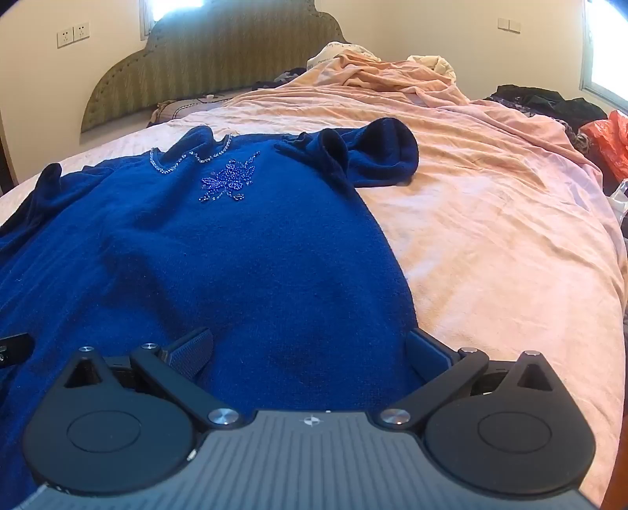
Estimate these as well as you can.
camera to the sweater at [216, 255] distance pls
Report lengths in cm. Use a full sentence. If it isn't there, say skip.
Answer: Looking through the camera, the sweater at [216, 255] is about 18.7 cm away.
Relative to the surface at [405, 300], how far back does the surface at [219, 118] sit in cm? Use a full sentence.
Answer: With the surface at [405, 300] set to zero depth, the surface at [219, 118] sits at 39.8 cm.
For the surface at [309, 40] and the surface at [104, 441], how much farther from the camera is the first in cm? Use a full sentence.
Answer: The distance from the camera to the surface at [309, 40] exceeds that to the surface at [104, 441] by 150.0 cm.
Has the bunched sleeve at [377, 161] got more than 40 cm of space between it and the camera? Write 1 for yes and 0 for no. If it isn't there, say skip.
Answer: 0
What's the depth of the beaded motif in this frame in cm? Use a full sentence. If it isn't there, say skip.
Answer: Along the camera's viewing axis, the beaded motif is 28.7 cm out.
